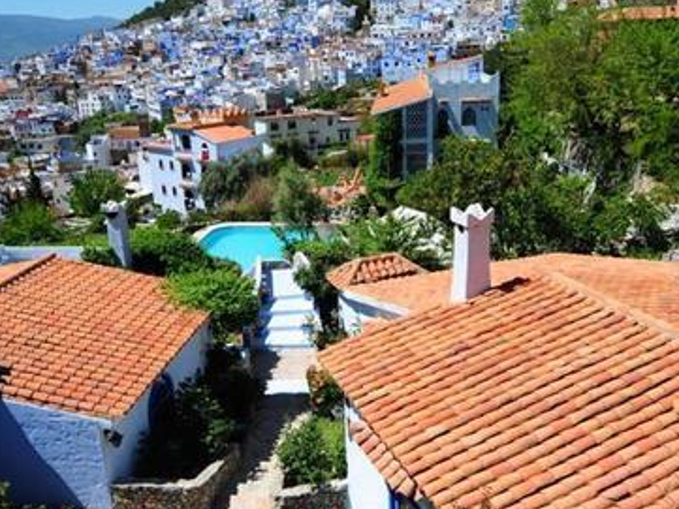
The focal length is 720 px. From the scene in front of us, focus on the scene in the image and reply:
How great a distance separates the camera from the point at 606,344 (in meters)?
10.2

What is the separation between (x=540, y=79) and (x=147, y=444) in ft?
109

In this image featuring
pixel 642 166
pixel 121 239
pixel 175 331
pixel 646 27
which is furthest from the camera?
pixel 646 27

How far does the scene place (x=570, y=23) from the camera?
134 ft

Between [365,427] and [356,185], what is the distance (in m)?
51.1

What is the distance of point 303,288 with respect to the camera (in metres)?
22.9

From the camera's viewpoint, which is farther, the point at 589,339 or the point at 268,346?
the point at 268,346

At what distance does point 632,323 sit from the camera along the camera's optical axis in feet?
34.3

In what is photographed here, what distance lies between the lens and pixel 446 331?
1129cm

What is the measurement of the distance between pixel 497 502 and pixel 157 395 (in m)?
8.90

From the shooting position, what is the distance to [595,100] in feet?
127

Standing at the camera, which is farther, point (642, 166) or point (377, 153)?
point (377, 153)

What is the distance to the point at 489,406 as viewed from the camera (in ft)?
30.9

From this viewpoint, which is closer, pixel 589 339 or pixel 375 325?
pixel 589 339

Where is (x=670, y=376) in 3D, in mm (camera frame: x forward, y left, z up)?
(9256, -4287, -1580)

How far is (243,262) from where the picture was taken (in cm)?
3747

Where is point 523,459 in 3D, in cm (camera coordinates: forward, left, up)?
(844, -217, -241)

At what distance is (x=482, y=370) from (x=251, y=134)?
68301 mm

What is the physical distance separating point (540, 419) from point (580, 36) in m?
36.2

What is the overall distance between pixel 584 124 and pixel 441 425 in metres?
34.1

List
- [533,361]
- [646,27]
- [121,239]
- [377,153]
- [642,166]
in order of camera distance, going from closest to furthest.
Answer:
[533,361], [121,239], [642,166], [646,27], [377,153]

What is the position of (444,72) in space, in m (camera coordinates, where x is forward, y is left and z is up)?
(66.46, -9.81, 16.94)

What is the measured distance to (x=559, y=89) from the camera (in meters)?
39.4
